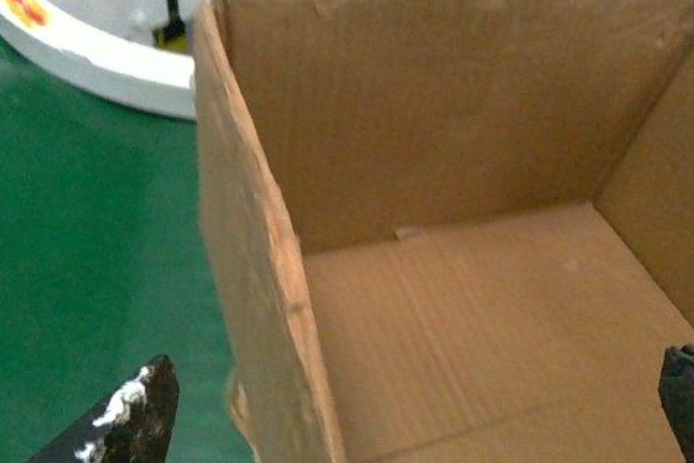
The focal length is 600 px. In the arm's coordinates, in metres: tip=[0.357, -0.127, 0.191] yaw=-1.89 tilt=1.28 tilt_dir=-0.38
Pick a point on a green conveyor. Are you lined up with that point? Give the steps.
Green conveyor: at (27, 242)
Going straight down, the gripper lands: below the picture
Offset right in the picture: about -0.202 m
Offset up in the picture: about 0.215 m
Picture right, in the arm's axes = (cos(yaw), sin(yaw)) = (cos(-1.89), sin(-1.89)) = (-0.314, -0.949)
Picture up, in the arm's axes = (-sin(yaw), cos(yaw)) = (0.949, -0.314)
Move = offset right * picture right + offset up * picture up = -0.202 * (-0.314, -0.949) + 0.215 * (0.949, -0.314) = (0.267, 0.124) m
New position = tip + move = (0.357, -0.127) + (0.267, 0.124) = (0.624, -0.003) m
Length of the move = sqrt(0.267^2 + 0.124^2) = 0.294 m
Lined up (within 0.02 m)? 0.294 >= 0.02, so no
